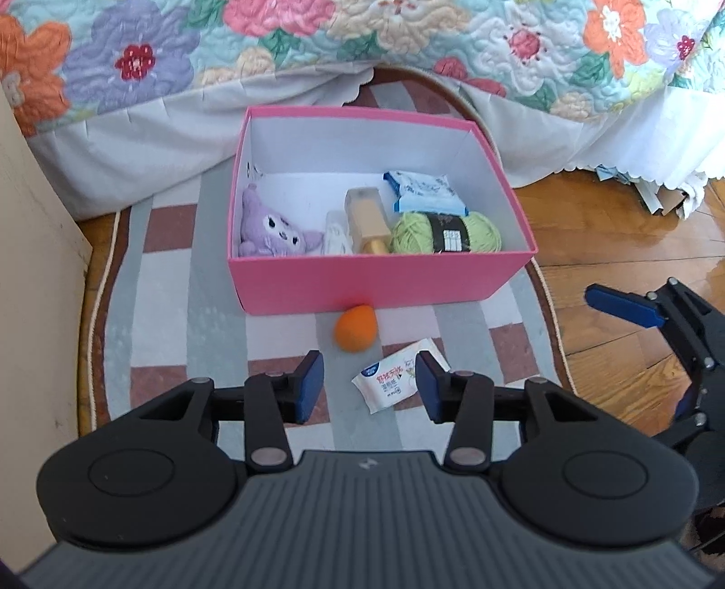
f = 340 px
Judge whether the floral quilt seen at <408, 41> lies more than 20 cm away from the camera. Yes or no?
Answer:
Yes
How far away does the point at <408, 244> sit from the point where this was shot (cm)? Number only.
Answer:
34.7
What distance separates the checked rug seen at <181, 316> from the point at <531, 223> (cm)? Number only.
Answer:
51.5
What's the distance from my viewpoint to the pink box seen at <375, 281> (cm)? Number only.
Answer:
30.6
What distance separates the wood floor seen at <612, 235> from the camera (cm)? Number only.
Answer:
55.0
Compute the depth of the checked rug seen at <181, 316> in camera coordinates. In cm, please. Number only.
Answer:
32.0
